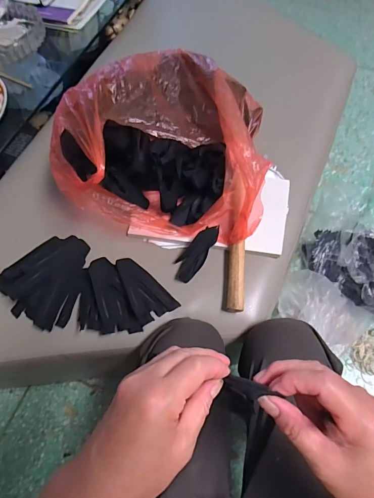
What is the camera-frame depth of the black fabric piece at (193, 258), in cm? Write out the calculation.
Opposite edges: (218, 227), (176, 279)
Physical size across the view ≈ 11.8 cm
Apparent size = √((218 − 176)² + (279 − 227)²) = 67 px
Focal length ≈ 340 px
Depth = focal length × physical size ÷ apparent size = 340 × 11.8 ÷ 67 = 59.9 cm
